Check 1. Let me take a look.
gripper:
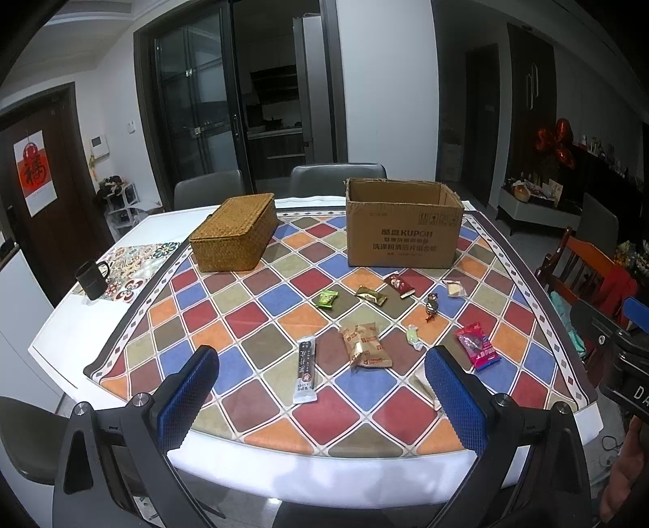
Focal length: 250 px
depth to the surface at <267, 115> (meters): 3.241
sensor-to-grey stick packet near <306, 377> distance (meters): 0.324
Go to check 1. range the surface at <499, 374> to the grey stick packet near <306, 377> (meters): 0.299
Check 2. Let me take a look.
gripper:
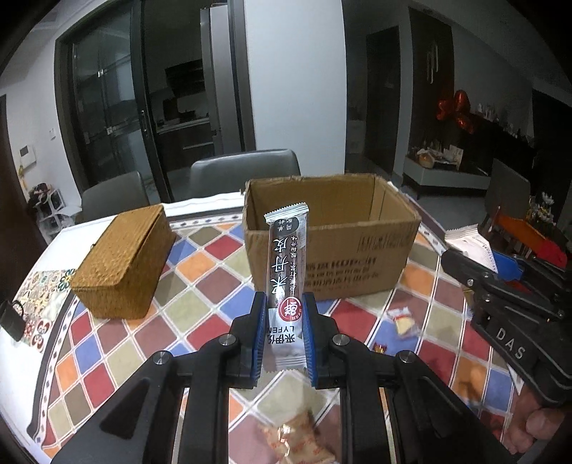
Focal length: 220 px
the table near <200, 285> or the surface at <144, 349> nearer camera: surface at <144, 349>
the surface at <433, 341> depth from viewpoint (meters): 0.258
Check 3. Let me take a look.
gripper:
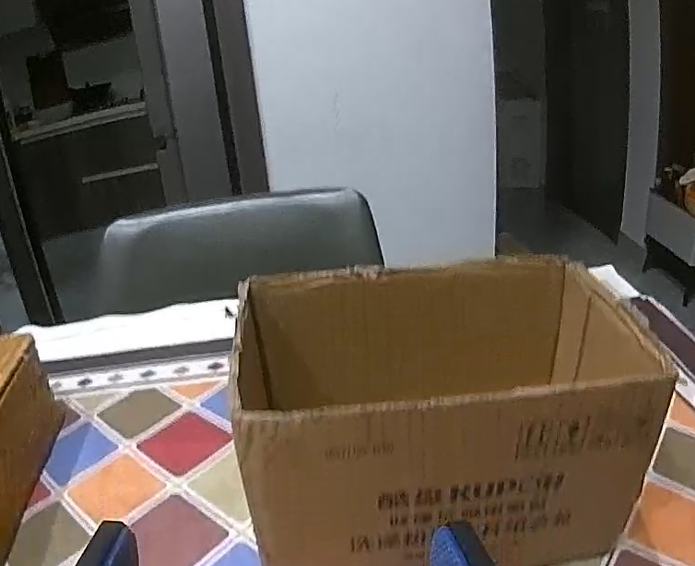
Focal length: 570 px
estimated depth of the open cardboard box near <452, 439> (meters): 0.258
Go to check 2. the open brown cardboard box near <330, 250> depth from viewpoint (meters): 0.266
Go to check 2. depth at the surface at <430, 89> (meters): 1.572
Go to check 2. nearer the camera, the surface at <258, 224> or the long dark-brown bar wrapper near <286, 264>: long dark-brown bar wrapper near <286, 264>
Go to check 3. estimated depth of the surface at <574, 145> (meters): 3.203
